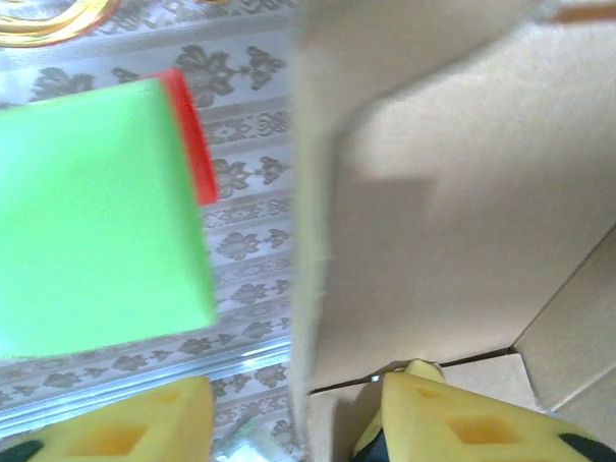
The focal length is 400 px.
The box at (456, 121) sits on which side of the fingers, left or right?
Right.
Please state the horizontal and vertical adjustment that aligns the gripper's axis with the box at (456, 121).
Right 1.7 inches and up 2.2 inches.
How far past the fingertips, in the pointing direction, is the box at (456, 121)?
1.5 inches.
